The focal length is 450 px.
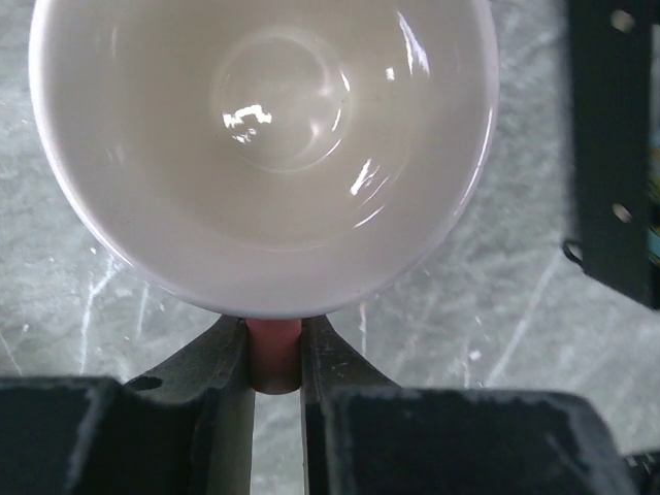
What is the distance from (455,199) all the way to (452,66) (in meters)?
0.027

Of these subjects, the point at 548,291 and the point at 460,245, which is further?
the point at 548,291

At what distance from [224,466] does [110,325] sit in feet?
0.714

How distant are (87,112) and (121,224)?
0.076ft

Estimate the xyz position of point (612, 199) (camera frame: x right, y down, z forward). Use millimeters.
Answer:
(155, -26, 254)

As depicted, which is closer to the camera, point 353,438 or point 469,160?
point 353,438

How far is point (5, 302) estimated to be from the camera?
236mm

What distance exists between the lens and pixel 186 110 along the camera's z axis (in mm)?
107

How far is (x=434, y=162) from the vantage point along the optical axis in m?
0.094

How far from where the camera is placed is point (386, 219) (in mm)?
96

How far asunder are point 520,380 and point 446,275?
4.65 inches

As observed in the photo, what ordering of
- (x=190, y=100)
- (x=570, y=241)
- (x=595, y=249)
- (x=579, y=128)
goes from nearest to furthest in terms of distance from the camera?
(x=190, y=100)
(x=579, y=128)
(x=595, y=249)
(x=570, y=241)

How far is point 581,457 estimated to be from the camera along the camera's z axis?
0.032 meters

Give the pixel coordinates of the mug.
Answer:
(268,155)

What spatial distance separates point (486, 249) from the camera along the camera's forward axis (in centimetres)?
30.0

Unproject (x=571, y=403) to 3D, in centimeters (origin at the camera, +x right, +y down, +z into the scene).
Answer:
(1.8, 1.2, 3.5)

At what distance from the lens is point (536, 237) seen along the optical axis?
306 mm

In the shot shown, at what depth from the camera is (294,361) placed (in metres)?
0.114
